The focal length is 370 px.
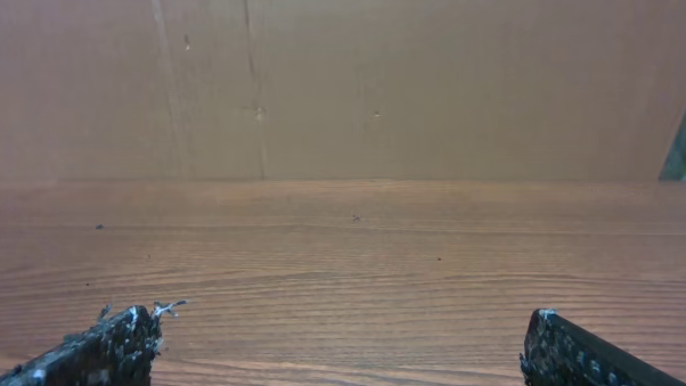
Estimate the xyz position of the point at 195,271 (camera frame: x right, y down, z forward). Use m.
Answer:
(-0.165, 0.088, 0.416)

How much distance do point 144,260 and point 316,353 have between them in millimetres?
255

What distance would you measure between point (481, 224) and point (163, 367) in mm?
393

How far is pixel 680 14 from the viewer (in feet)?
1.635

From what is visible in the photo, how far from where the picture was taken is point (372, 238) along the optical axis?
1.530 ft

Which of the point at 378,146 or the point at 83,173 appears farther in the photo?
the point at 83,173

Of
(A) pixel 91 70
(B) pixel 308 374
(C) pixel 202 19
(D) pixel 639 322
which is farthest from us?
(A) pixel 91 70

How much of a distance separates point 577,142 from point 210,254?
574 mm

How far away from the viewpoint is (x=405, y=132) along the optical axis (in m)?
0.599

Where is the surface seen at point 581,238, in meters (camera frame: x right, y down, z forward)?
(0.296, 0.057, 0.452)

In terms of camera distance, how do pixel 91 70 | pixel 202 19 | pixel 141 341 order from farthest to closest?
1. pixel 91 70
2. pixel 202 19
3. pixel 141 341

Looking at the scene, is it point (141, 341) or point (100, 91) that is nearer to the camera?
point (141, 341)

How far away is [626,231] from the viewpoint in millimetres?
462

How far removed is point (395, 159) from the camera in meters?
0.618

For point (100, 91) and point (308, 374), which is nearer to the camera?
point (308, 374)

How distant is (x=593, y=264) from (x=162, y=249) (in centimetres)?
50.3

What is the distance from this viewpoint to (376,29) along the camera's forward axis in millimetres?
537

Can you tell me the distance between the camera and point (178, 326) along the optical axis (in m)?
0.343

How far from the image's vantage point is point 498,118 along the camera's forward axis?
0.578 meters

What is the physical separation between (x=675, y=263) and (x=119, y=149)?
0.812 meters

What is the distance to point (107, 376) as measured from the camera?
0.074 meters

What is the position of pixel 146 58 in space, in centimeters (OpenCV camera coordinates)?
(-30.7, -21.1, 57.8)

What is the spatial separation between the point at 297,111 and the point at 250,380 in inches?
16.32
